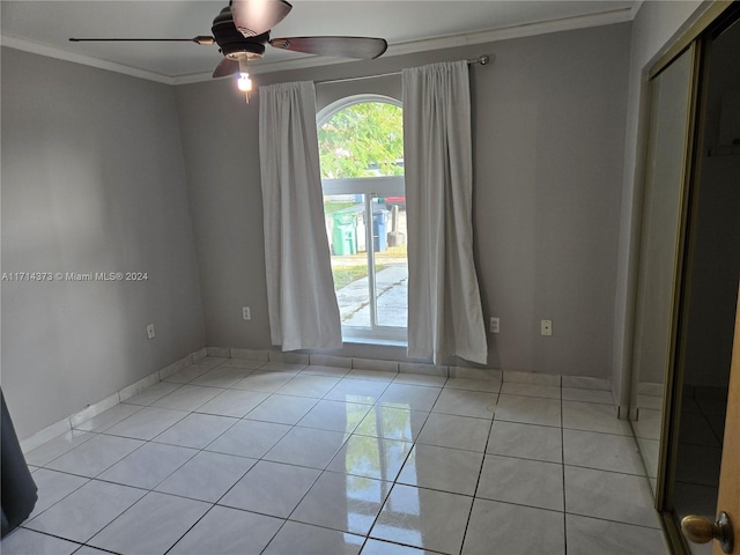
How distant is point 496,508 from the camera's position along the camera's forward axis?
6.97 ft

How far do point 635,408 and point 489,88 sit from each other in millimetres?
2145

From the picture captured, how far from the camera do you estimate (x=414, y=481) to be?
7.68ft

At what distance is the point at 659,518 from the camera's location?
200 centimetres

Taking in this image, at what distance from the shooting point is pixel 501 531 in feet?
6.50

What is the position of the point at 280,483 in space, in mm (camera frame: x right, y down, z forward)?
(-453, 1044, 2371)

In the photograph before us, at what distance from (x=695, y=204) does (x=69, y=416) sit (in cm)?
363

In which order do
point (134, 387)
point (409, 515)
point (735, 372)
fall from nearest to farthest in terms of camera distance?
point (735, 372), point (409, 515), point (134, 387)

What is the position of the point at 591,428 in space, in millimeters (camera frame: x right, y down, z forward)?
(1299, 886, 2750)

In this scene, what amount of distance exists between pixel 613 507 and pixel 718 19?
6.36ft

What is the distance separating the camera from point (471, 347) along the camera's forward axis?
11.0 feet

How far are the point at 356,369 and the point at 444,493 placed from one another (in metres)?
1.67

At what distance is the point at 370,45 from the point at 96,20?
5.03 feet

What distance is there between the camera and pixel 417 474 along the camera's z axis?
2398 mm

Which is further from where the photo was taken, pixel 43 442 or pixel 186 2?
pixel 43 442

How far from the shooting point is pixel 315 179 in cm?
348

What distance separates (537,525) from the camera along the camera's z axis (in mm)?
2004

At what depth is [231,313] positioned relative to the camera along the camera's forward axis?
4.09 metres

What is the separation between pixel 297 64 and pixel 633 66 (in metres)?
2.20

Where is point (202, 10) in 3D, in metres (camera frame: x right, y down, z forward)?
(-0.86, -1.36, 2.40)

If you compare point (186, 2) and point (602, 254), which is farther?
point (602, 254)

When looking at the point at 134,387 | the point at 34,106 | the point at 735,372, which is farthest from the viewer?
the point at 134,387

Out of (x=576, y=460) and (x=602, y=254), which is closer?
(x=576, y=460)
